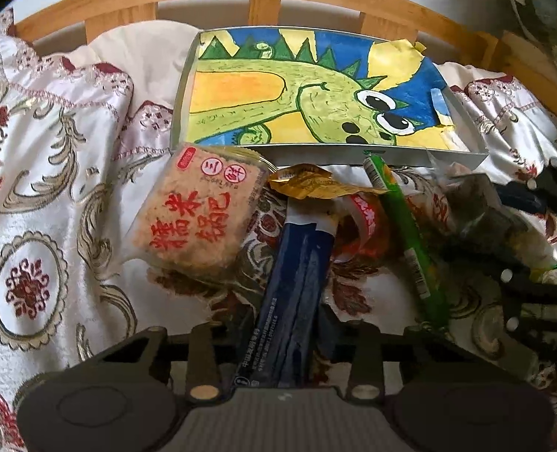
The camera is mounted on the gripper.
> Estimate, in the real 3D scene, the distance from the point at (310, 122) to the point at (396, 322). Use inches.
about 8.6 inches
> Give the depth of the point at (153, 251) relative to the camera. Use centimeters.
about 15.9 centimeters
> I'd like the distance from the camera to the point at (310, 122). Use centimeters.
about 28.2 centimeters
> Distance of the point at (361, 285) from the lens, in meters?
about 0.180 meters
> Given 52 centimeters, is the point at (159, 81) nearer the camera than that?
yes
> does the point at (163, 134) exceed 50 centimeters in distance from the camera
no
